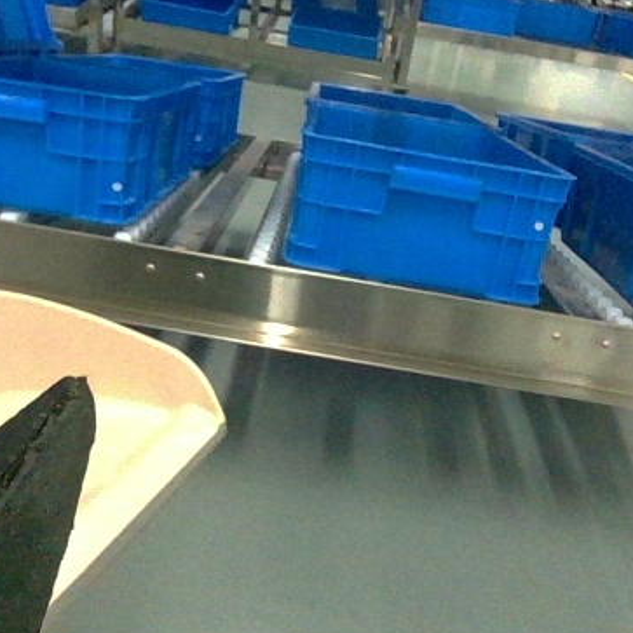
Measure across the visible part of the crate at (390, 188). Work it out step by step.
Actual span ≈ 29.0 cm
Edge pixels: (301, 172), (553, 218)
Span in pixels = sqrt((553 - 301)^2 + (218 - 172)^2) = 256 px
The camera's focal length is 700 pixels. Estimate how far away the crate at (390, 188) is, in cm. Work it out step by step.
Depth = focal length * actual span / span in pixels = 700 * 29.0 / 256 = 79.3 cm
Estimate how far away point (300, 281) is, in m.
0.756
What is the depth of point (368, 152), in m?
0.758
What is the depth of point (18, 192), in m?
0.866
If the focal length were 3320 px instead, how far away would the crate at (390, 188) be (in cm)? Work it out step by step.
Depth = focal length * actual span / span in pixels = 3320 * 29.0 / 256 = 376.1 cm
